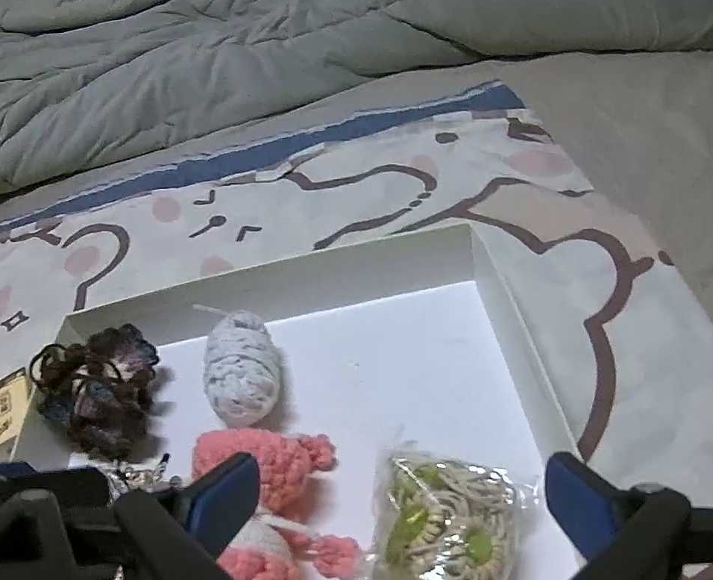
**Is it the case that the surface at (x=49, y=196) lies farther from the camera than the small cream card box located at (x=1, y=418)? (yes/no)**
Yes.

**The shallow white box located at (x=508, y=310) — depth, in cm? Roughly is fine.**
32 centimetres.

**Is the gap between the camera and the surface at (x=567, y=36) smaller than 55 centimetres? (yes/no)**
No.

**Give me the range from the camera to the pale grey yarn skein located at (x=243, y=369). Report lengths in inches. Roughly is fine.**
12 inches.

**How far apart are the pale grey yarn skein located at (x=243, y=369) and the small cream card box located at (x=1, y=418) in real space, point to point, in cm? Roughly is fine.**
21 centimetres.

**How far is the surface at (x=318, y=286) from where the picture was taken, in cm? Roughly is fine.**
39 centimetres.

